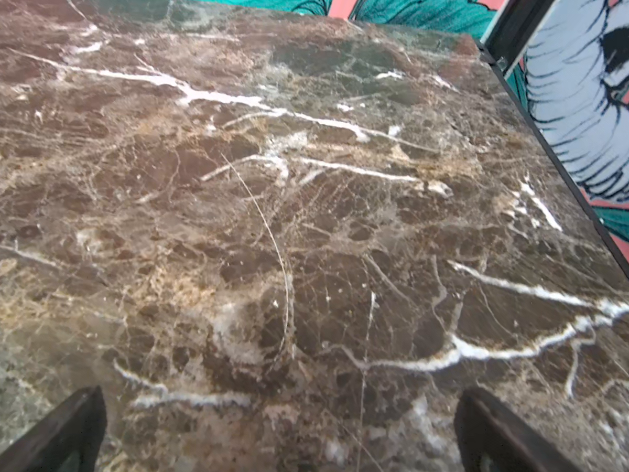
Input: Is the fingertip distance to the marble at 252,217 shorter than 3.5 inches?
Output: No.
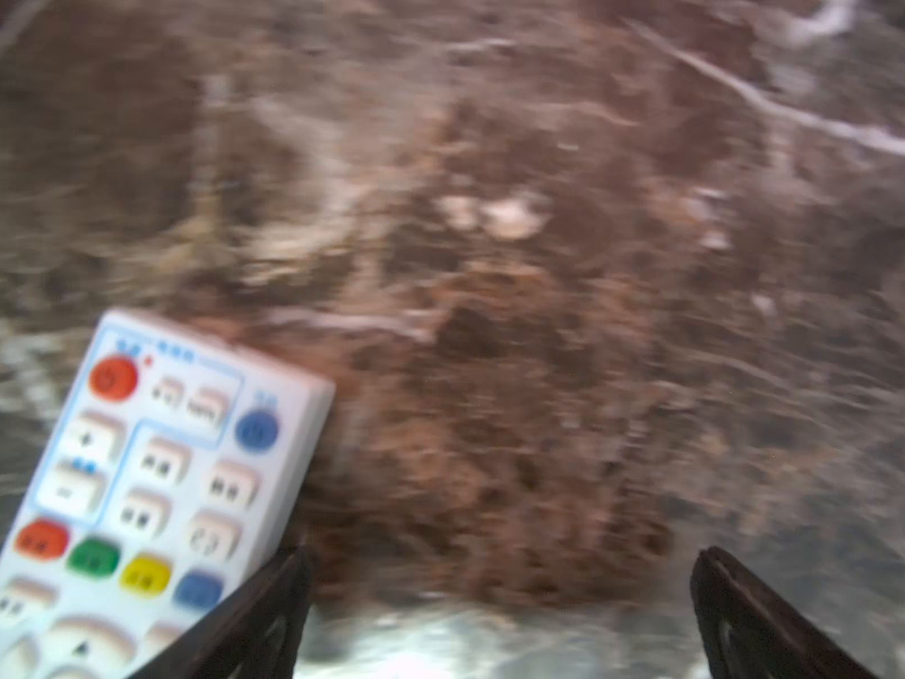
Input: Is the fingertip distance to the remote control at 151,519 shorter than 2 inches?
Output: No.
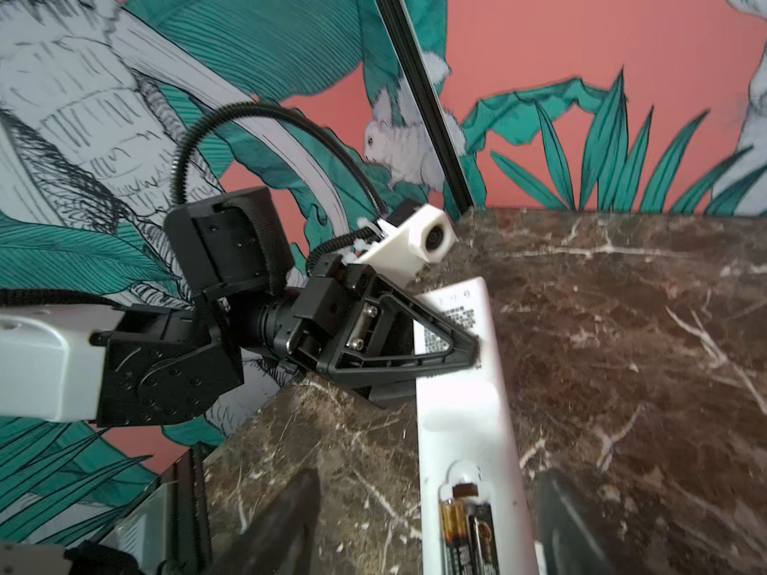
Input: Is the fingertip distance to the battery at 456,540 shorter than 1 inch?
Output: No.
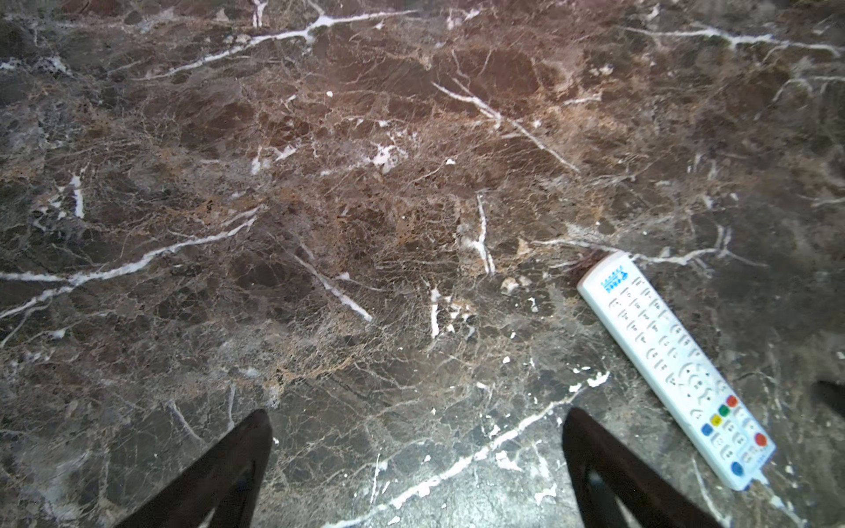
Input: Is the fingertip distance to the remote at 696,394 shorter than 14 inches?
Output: Yes.
